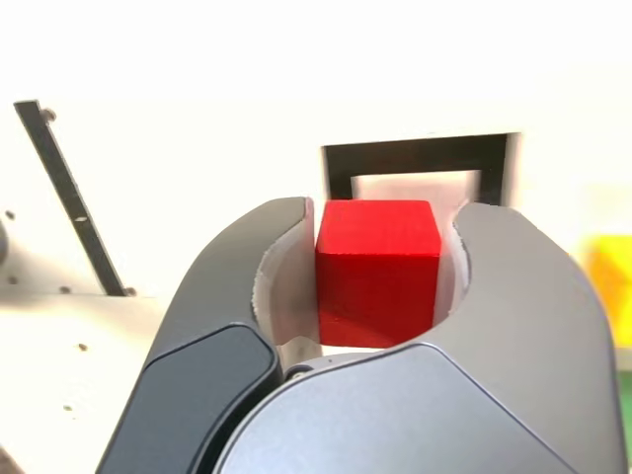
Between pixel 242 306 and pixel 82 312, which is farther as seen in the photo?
pixel 82 312

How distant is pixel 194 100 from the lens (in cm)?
21.1

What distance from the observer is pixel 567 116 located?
177 millimetres

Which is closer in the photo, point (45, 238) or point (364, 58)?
point (364, 58)

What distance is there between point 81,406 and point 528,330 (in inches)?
18.56

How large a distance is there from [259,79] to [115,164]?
0.113 m

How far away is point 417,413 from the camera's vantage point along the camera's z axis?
0.175ft

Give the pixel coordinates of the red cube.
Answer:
(376, 273)

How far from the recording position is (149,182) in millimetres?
244

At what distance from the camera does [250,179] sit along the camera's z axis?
0.748ft

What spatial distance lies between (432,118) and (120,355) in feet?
1.060

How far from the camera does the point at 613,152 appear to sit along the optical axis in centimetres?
18.0

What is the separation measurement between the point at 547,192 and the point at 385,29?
11.5 centimetres

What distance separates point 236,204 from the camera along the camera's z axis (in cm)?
23.8

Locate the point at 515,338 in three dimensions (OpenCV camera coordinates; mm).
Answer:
(33, 16, 62)

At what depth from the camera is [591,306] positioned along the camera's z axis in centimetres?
6.6

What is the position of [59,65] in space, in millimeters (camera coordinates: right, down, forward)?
(-145, -98, 218)

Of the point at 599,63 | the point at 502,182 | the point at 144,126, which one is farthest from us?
the point at 144,126
